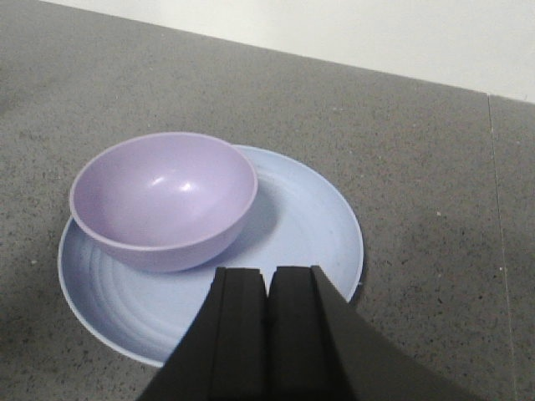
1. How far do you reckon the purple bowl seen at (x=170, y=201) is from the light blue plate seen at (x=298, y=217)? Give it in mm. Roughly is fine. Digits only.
112
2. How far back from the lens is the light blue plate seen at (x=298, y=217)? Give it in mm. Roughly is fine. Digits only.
363
